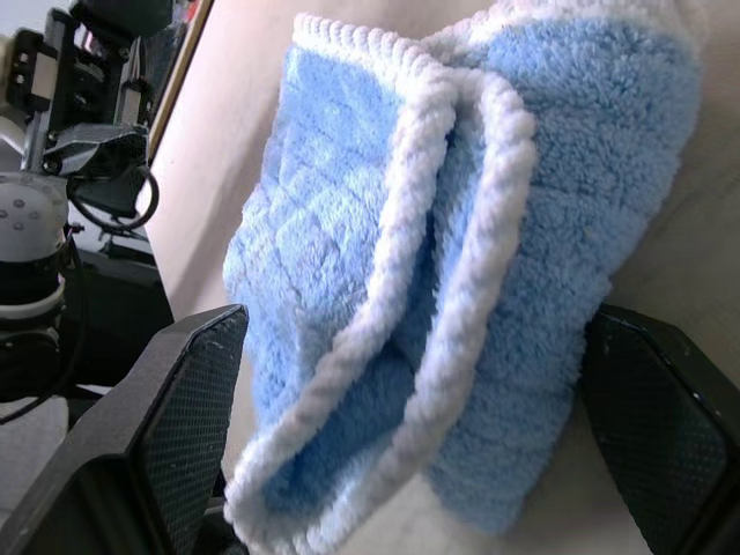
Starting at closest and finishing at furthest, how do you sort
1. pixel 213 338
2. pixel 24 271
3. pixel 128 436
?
pixel 128 436, pixel 213 338, pixel 24 271

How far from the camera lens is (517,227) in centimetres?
7.2

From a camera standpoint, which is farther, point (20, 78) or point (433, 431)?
point (20, 78)

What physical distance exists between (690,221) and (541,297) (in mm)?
39

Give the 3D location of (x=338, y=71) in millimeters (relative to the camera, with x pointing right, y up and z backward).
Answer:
(-6, 53, -116)

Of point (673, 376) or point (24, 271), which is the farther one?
point (24, 271)

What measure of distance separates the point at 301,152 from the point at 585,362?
0.10 meters

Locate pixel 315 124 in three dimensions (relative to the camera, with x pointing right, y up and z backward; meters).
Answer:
(-0.014, 0.044, -0.130)

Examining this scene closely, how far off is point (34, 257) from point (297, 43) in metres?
0.23

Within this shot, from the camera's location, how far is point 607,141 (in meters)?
0.07

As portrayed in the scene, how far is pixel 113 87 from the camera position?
224 mm

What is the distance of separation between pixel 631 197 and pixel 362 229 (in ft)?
0.17

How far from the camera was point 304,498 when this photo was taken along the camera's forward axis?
8.2 cm

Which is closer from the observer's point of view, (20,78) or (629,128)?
(629,128)

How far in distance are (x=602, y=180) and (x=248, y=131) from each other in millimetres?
285

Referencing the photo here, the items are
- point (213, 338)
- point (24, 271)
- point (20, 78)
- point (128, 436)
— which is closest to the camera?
point (128, 436)

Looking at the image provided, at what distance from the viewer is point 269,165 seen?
6.32 inches

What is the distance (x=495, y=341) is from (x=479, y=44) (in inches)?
2.28

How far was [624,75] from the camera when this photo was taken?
72 mm

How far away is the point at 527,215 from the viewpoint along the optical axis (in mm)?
75

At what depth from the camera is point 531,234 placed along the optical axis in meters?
0.08

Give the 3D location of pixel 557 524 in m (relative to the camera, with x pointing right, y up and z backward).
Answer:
(0.040, -0.051, -0.094)

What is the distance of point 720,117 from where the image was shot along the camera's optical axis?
8.9 centimetres
